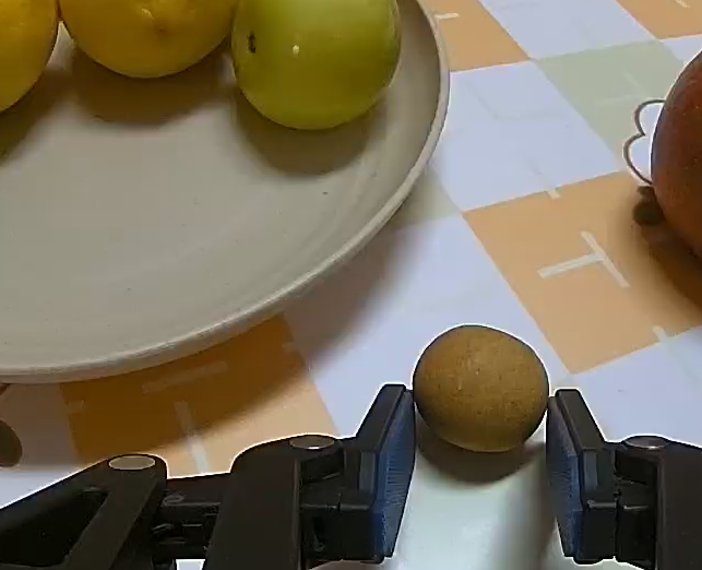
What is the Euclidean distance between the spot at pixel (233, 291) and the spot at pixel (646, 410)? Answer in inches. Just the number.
3.9
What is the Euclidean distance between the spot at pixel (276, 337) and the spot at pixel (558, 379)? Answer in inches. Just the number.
2.6
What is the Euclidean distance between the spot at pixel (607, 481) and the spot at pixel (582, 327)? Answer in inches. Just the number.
3.5
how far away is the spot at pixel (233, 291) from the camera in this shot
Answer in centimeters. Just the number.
18.8
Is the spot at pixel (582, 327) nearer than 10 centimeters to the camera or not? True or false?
False
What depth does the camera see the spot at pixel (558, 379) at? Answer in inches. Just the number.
7.3
